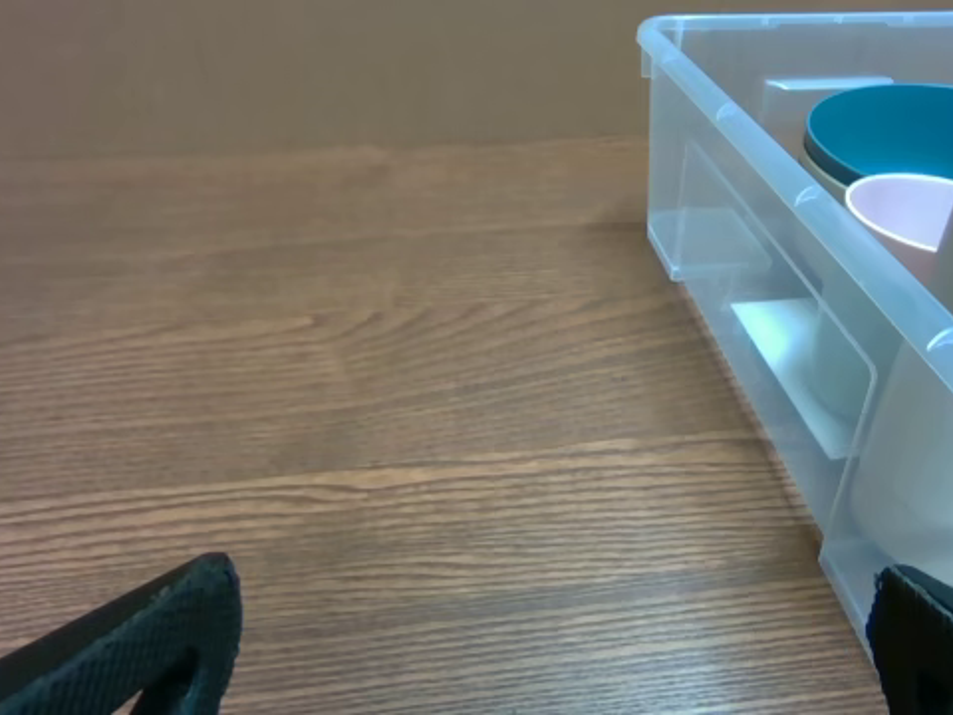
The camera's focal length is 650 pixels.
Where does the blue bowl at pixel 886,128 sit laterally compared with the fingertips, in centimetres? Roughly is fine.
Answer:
About 21 cm to the right, I think.
